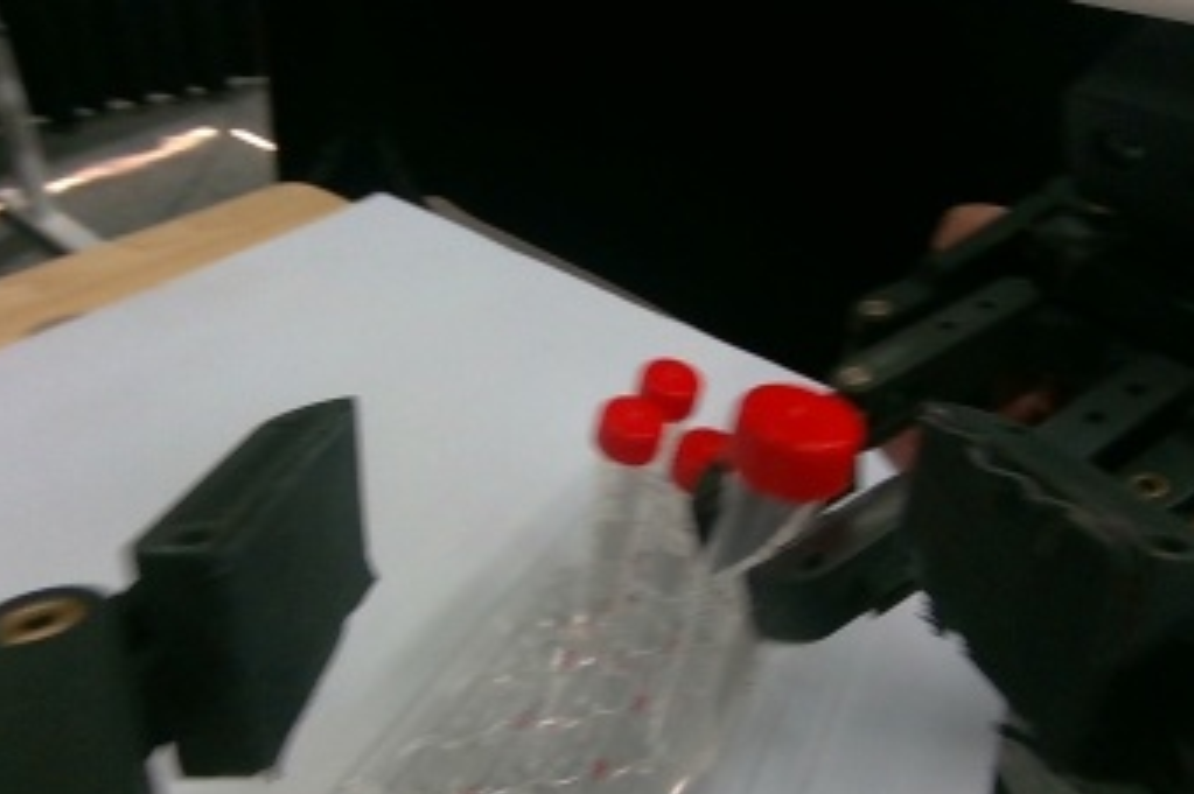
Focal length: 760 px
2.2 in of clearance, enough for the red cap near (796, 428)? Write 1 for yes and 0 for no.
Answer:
1
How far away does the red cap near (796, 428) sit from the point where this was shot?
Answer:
14.7 cm.
